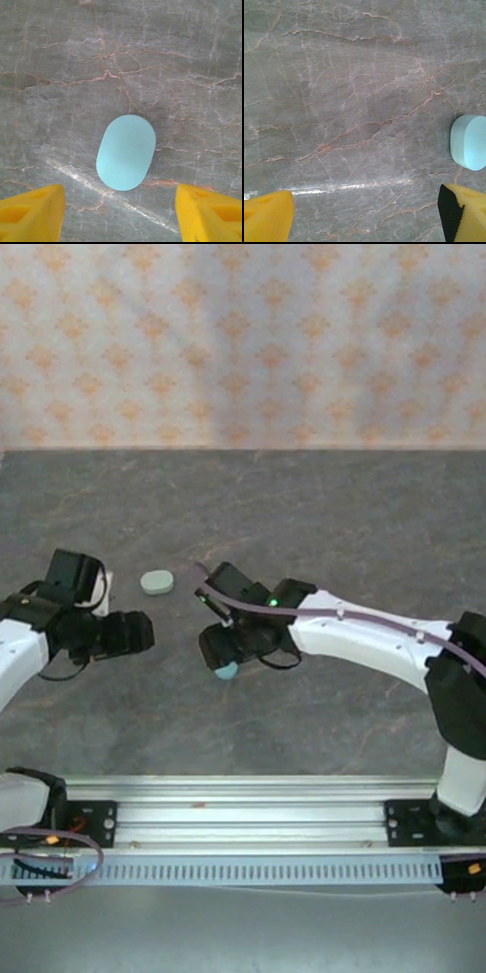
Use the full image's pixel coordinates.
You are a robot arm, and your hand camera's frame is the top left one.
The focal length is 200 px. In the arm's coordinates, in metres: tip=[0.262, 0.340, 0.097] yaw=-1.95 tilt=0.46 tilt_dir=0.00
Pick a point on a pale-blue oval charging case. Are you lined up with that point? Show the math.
Pale-blue oval charging case: pixel (125, 152)
Where the gripper would land: (133, 164)
Error right in the picture ≈ -0.007 m
Error up in the picture ≈ 0.009 m
Picture right, in the arm's axes = (cos(yaw), sin(yaw)) = (cos(-1.95), sin(-1.95)) = (-0.370, -0.929)
Picture up, in the arm's axes = (-sin(yaw), cos(yaw)) = (0.929, -0.370)
Move = error right · picture right + error up · picture up = -0.007 · (-0.370, -0.929) + 0.009 · (0.929, -0.370) = (0.011, 0.003) m
Goal = tip + move = (0.262, 0.340) + (0.011, 0.003) = (0.273, 0.343) m
Length of the move = √(0.011² + 0.003²) = 0.011 m
Lined up (within 0.02 m)? 0.011 < 0.02, so yes
